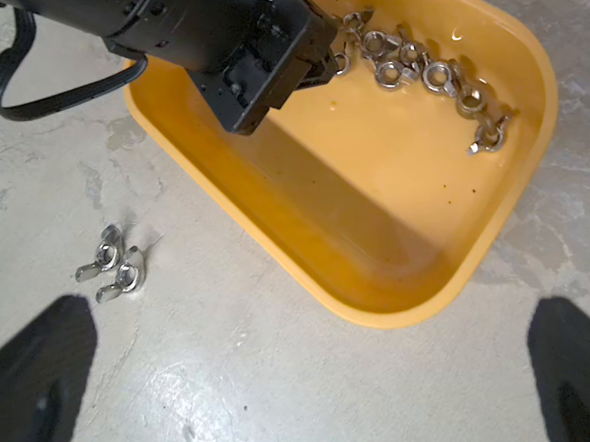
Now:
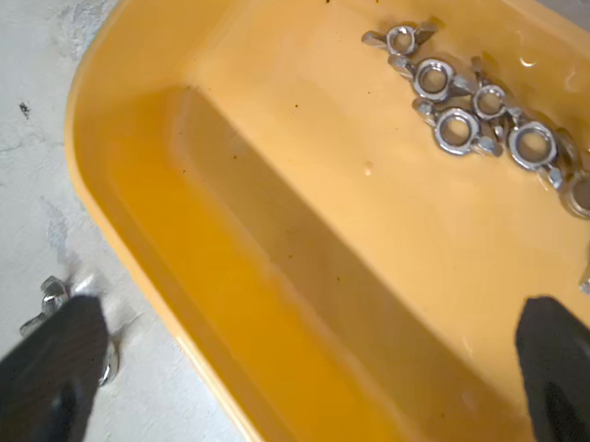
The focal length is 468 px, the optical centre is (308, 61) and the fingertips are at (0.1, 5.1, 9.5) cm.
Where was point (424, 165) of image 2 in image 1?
[370, 98]
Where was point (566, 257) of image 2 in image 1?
[459, 144]
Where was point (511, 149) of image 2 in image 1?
[424, 80]
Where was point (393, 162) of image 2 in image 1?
[350, 99]
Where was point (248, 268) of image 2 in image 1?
[257, 181]
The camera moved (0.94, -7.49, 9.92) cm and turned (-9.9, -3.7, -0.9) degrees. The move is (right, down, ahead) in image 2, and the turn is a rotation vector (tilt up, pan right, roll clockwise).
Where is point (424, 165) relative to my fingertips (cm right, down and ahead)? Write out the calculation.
In image 1: (370, 98)
Lens distortion: small
With the camera's turn undone = (370, 98) rotated by (9.9, 3.7, 0.9) degrees = (401, 18)
Disparity in y = 18 - 165 = -147 px
Pixels from centre = 18 - 61 = -43 px
Depth = (focal length × move down - pixels from centre × move ahead) / disparity = (468 × (-7.49) - (-43) × 9.92) / (-147) = (-3505.32 - (-426.56)) / (-147) = -3078.76 / (-147) = 20.9 cm
Right of the camera ≈ 5.2 cm
Down from the camera ≈ 4.3 cm
From the fingertips = (right, down, depth) - fingertips = (5.2, 4.3, 20.9) - (0.1, 5.1, 9.5) = (5.1, -0.8, 11.4) cm
Between the fingers? no
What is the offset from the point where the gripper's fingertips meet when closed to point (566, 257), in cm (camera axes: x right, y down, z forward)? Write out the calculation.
In image 1: (459, 144)
Lens distortion: small
With the camera's turn undone = (459, 144) rotated by (9.9, 3.7, 0.9) degrees = (490, 66)
Disparity in y = 66 - 257 = -191 px
Pixels from centre = 66 - 61 = 5 px
Depth = (focal length × move down - pixels from centre × move ahead) / disparity = (468 × (-7.49) - 5 × 9.92) / (-191) = (-3505.32 - 49.6) / (-191) = -3554.92 / (-191) = 18.6 cm
Right of the camera ≈ 10.3 cm
Down from the camera ≈ 7.3 cm
From the fingertips = (right, down, depth) - fingertips = (10.3, 7.3, 18.6) - (0.1, 5.1, 9.5) = (10.2, 2.2, 9.1) cm
Between the fingers? no
